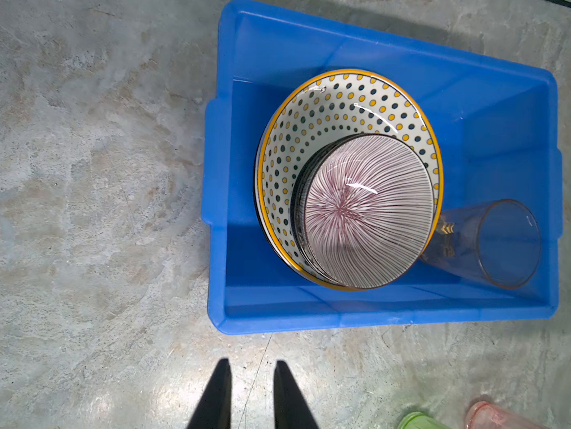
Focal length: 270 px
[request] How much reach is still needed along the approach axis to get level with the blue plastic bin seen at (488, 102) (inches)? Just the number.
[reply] 11.5
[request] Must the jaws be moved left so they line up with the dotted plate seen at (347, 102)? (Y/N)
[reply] N
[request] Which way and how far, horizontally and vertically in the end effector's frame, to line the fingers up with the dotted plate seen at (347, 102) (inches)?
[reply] right: 4.2 and up: 2.3
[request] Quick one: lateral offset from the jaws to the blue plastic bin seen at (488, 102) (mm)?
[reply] right: 295
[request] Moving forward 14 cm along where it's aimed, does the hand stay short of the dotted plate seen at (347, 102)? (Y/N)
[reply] Y
